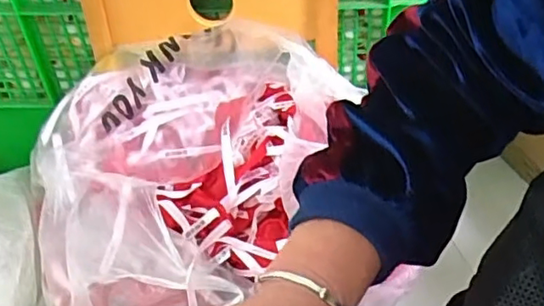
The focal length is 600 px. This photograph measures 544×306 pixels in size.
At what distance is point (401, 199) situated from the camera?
34.2 centimetres

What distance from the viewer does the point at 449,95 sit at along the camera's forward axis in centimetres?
37.2

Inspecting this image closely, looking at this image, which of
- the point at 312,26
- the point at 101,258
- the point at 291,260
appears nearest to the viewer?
the point at 291,260

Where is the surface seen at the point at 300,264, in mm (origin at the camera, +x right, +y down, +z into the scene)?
(16, 63, 332)

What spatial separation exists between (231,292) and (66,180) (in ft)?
0.723

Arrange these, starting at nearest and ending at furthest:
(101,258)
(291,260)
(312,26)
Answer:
(291,260)
(101,258)
(312,26)

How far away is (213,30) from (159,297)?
0.972 ft

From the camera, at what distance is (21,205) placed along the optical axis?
2.293 ft

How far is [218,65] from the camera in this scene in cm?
71.7

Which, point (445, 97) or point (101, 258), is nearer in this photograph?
point (445, 97)

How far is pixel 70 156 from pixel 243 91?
0.208 metres

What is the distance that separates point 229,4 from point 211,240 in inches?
11.46

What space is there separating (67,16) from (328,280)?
568 mm

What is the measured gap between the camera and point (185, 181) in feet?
2.229

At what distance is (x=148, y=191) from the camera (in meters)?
0.647

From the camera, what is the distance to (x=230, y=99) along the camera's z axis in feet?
2.427

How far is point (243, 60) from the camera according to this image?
27.83 inches

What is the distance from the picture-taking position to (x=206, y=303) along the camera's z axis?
620mm

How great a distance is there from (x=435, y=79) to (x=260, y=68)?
0.340m

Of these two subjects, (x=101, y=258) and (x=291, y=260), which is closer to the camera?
(x=291, y=260)

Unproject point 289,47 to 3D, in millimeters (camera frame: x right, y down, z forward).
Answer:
(20, -108, 626)

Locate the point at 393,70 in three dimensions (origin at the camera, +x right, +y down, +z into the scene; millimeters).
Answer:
(79, -52, 381)
